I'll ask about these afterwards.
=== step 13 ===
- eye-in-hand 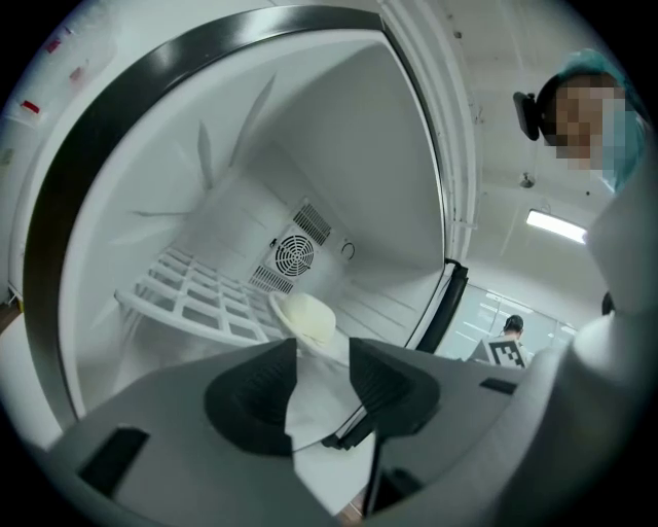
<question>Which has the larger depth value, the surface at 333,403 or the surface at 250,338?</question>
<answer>The surface at 333,403</answer>
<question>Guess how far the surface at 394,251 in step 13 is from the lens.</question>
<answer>331 millimeters</answer>
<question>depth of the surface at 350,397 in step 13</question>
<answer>250 millimeters</answer>
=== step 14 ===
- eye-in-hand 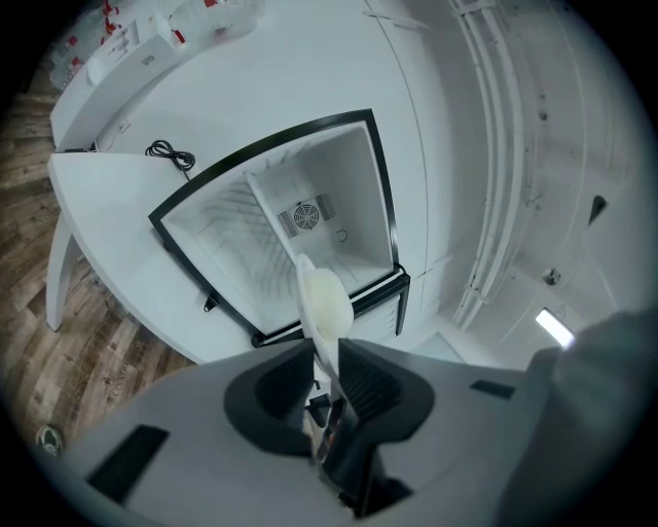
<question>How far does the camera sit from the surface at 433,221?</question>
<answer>1290 millimeters</answer>
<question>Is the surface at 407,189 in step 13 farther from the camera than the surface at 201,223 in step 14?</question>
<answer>No</answer>
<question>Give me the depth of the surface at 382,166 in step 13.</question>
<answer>167 millimeters</answer>
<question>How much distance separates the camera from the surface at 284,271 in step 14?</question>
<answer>549 millimeters</answer>
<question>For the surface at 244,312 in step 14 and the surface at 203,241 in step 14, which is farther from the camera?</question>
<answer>The surface at 244,312 in step 14</answer>
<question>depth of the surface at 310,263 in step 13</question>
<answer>321 millimeters</answer>
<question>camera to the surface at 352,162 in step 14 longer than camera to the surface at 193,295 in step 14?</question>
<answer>Yes</answer>
